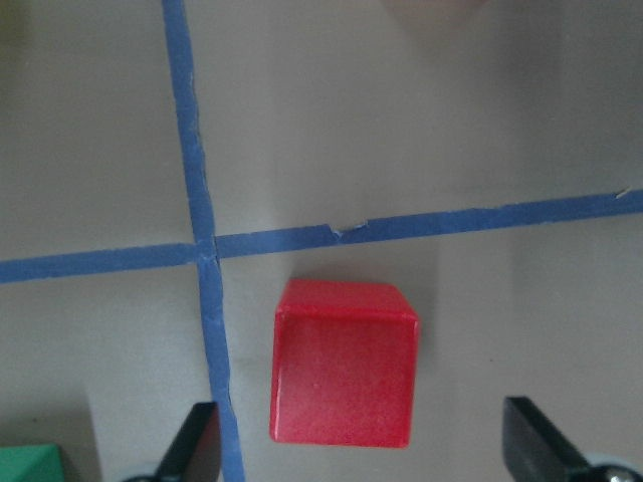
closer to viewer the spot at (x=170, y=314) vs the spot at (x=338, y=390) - the spot at (x=338, y=390)
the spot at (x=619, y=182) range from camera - 20 centimetres
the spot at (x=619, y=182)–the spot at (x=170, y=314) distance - 20 centimetres
